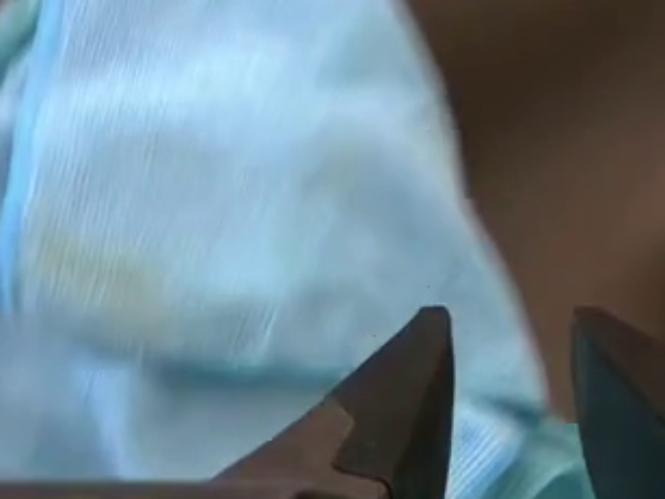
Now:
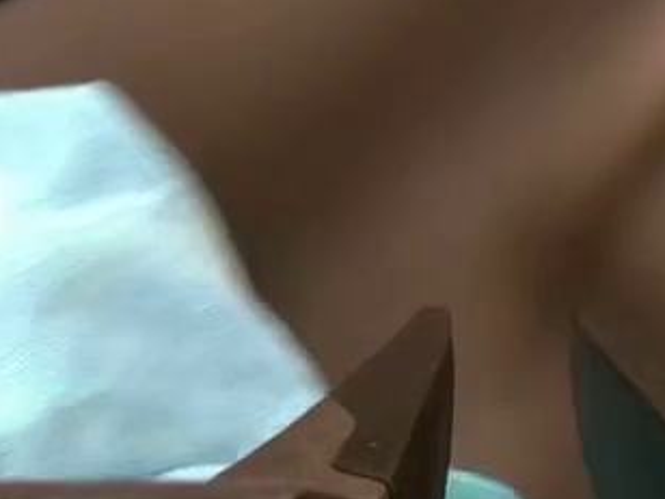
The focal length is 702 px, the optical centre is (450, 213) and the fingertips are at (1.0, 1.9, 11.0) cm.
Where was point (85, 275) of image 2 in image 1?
[343, 161]
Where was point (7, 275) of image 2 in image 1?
[277, 141]
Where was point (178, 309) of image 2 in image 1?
[417, 221]
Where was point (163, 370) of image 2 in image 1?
[396, 278]
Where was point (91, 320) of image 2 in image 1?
[343, 208]
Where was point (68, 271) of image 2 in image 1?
[329, 152]
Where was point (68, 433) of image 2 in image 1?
[314, 312]
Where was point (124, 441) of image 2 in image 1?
[356, 339]
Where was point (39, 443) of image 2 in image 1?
[289, 317]
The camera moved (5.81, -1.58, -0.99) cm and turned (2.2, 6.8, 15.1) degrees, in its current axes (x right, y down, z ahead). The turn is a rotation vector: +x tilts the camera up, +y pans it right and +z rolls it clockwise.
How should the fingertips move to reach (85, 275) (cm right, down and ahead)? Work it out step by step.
Same point in image 1: (343, 161)
Lens distortion: small
Without the rotation = (343, 161) rotated by (-2.2, -6.8, -15.1) degrees = (250, 228)
Disparity in x = 250 − 85 = 165 px
Pixels from centre = 250 − 450 = -200 px
Depth = (focal length × move right − pixels from centre × move ahead) / disparity = (702 × 5.81 − (-200) × (-0.99)) / 165 = (4078.62 − 198) / 165 = 3880.62 / 165 = 23.5 cm
Right of the camera ≈ -12.4 cm
Down from the camera ≈ 2.1 cm
Offset = (right, down, depth) − fingertips = (-12.4, 2.1, 23.5) − (1.0, 1.9, 11.0) = (-13.4, 0.2, 12.5) cm
Between the fingers? no
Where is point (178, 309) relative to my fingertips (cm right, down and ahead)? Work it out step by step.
Same point in image 1: (417, 221)
Lens distortion: small
Without the rotation = (417, 221) rotated by (-2.2, -6.8, -15.1) degrees = (340, 267)
Disparity in x = 340 − 178 = 162 px
Pixels from centre = 340 − 450 = -110 px
Depth = (focal length × move right − pixels from centre × move ahead) / disparity = (702 × 5.81 − (-110) × (-0.99)) / 162 = (4078.62 − 108.9) / 162 = 3969.72 / 162 = 24.5 cm
Right of the camera = (x − centre x) × depth / focal length = (178 − 450) × 24.5 / 702 = -9.5 cm
Down from the camera = (y − centre y) × depth / focal length = (309 − 213) × 24.5 / 702 = 3.4 cm
Offset = (right, down, depth) − fingertips = (-9.5, 3.4, 24.5) − (1.0, 1.9, 11.0) = (-10.5, 1.5, 13.5) cm
Between the fingers? no
